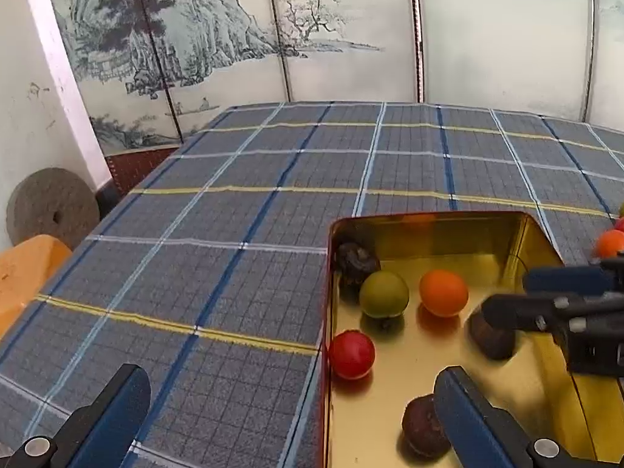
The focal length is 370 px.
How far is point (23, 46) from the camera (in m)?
1.119
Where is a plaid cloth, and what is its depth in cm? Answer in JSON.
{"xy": [198, 282], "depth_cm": 34.3}
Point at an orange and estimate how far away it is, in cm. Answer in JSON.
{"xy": [442, 288], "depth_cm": 25.3}
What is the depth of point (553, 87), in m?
0.741
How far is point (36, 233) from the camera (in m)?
1.300
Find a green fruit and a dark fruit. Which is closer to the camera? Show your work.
Green fruit: at (384, 293), depth ≈ 25.8 cm
Dark fruit: at (425, 436), depth ≈ 17.9 cm
Depths: 17.9 < 25.8
Closer to the camera: dark fruit
